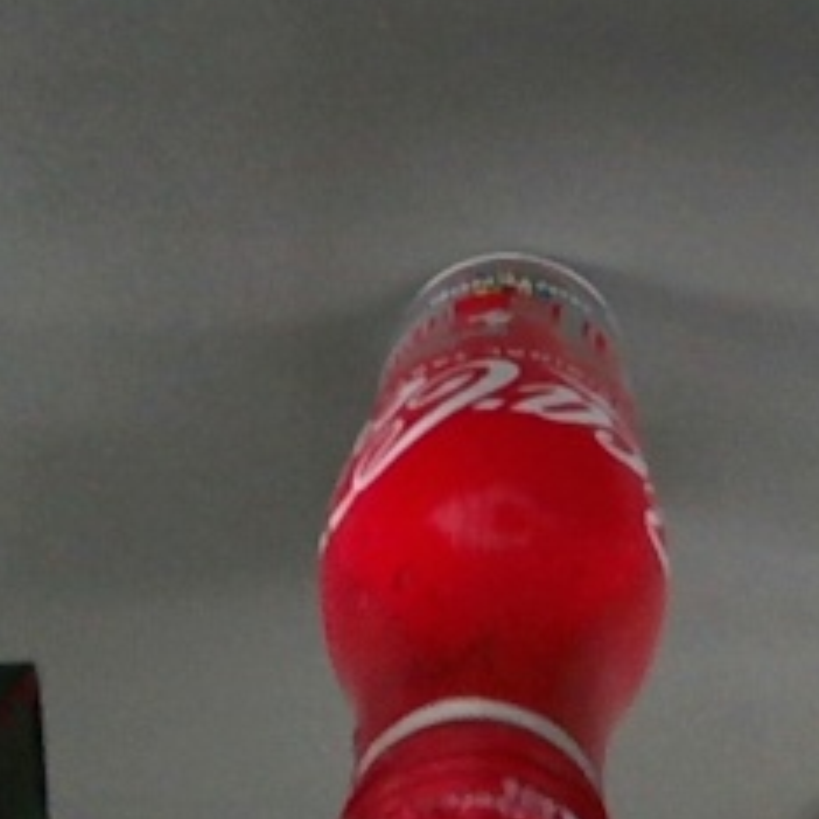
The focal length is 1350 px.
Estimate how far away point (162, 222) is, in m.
0.294
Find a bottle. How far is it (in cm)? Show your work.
Location: (498, 537)
Edge pixels: (334, 658), (649, 658)
Apparent size = 649 - 334 = 315 px
Physical size: about 3.9 cm
Depth = focal length * physical size / apparent size = 1350 * 3.9 / 315 = 16.7 cm
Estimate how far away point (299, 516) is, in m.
0.307
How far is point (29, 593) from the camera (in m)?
0.311
